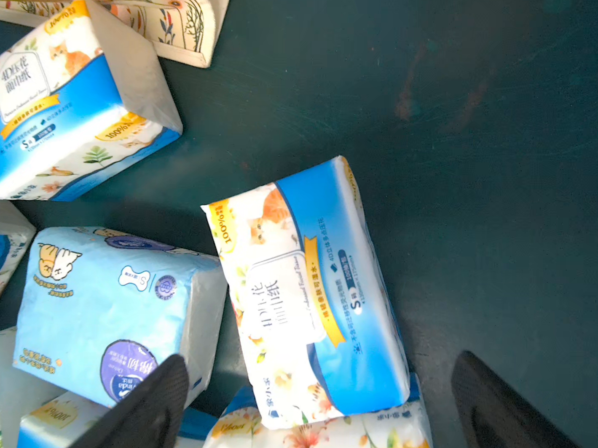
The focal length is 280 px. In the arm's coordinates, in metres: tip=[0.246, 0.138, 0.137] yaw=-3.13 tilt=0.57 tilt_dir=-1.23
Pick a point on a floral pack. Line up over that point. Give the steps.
Floral pack: pixel (312, 288)
Where the gripper would land: (336, 323)
Offset right in the picture ≈ -0.014 m
Offset up in the picture ≈ 0.016 m
Picture right, in the arm's axes = (cos(yaw), sin(yaw)) = (cos(-3.13), sin(-3.13)) = (-1.000, -0.012)
Picture up, in the arm's axes = (-sin(yaw), cos(yaw)) = (0.012, -1.000)
Move = offset right · picture right + offset up · picture up = -0.014 · (-1.000, -0.012) + 0.016 · (0.012, -1.000) = (0.014, -0.016) m
Goal = tip + move = (0.246, 0.138) + (0.014, -0.016) = (0.260, 0.122) m
Length of the move = √(0.014² + (-0.016)²) = 0.021 m
Lined up before the move (within 0.02 m)? 0.021 ≥ 0.02, so no
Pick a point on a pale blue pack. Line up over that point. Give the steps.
Pale blue pack: pixel (102, 306)
Where the gripper would land: (336, 323)
Offset right in the picture ≈ -0.162 m
Offset up in the picture ≈ -0.004 m
Picture right, in the arm's axes = (cos(yaw), sin(yaw)) = (cos(-3.13), sin(-3.13)) = (-1.000, -0.012)
Picture up, in the arm's axes = (-sin(yaw), cos(yaw)) = (0.012, -1.000)
Move = offset right · picture right + offset up · picture up = -0.162 · (-1.000, -0.012) + (-0.004) · (0.012, -1.000) = (0.162, 0.006) m
Goal = tip + move = (0.246, 0.138) + (0.162, 0.006) = (0.408, 0.144) m
Length of the move = √(0.162² + 0.006²) = 0.162 m
Lined up before the move (within 0.02 m)? 0.162 ≥ 0.02, so no
